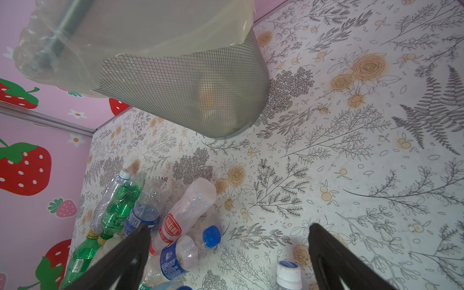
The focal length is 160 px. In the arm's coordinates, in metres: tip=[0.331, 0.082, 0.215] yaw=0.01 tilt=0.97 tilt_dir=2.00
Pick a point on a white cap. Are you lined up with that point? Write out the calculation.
White cap: pixel (289, 272)
Where the gripper would land if lowered straight down: (293, 219)
Offset right in the image ≈ -0.006 m
Offset up in the image ≈ -0.057 m
Image right, in the arm's axes = (cos(yaw), sin(yaw)) = (cos(0.01), sin(0.01)) = (1.000, 0.010)
Image up, in the arm's axes = (-sin(yaw), cos(yaw)) = (-0.010, 1.000)
Move = offset right × image right + offset up × image up = -0.006 × (1.000, 0.010) + (-0.057) × (-0.010, 1.000) = (-0.005, -0.057) m
Target = tip + move = (0.331, 0.082) + (-0.005, -0.057) = (0.326, 0.025) m
Length of the move = √((-0.005)² + (-0.057)²) = 0.057 m
Lined up (within 0.02 m)? 0.057 ≥ 0.02, so no
